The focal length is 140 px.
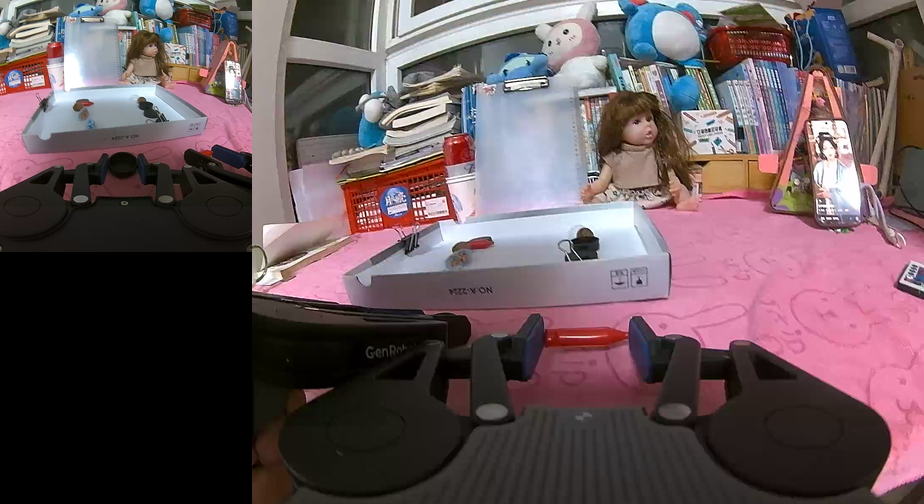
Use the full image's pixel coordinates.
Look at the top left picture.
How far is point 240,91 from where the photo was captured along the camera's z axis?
40.5cm

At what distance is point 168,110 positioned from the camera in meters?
0.33

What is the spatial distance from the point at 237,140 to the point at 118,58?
1.636 feet

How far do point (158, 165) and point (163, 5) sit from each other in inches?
30.03

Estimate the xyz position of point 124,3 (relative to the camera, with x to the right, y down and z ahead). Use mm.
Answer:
(-3, -602, 524)

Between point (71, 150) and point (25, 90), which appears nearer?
point (71, 150)

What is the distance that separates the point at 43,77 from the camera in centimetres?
50.5

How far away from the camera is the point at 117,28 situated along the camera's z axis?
1.677 feet

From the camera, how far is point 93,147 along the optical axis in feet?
0.65

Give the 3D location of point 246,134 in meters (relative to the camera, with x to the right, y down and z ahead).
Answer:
(0.283, 0.023, 0.251)

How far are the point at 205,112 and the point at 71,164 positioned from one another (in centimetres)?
34.3

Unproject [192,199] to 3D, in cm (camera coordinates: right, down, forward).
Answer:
(3.1, 3.5, 5.6)

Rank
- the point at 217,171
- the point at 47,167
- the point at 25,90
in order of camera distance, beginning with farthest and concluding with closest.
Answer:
the point at 25,90, the point at 47,167, the point at 217,171

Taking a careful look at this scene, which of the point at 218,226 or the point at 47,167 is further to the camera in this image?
the point at 47,167

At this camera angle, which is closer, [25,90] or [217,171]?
[217,171]

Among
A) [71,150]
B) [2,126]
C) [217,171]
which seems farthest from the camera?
[2,126]

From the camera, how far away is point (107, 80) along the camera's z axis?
20.58 inches

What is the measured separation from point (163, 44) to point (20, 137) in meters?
0.65

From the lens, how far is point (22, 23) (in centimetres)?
41.8

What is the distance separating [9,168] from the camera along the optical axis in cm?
14.8

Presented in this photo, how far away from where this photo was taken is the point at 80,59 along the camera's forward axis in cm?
48.7

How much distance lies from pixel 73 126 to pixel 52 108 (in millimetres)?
109

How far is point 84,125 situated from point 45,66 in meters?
0.41
